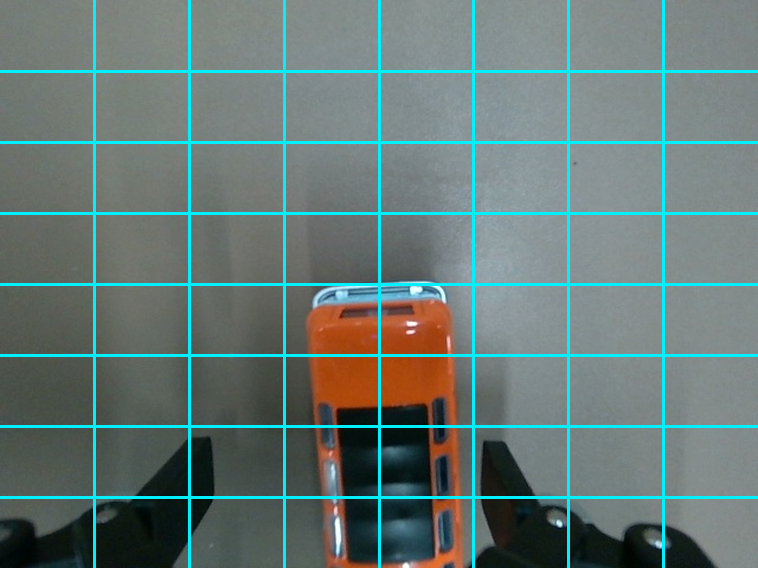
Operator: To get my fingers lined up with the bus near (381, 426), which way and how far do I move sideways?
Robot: 1.1 centimetres right
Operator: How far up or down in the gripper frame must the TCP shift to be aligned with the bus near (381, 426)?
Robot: 1.7 centimetres up
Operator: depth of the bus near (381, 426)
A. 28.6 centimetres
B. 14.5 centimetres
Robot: B
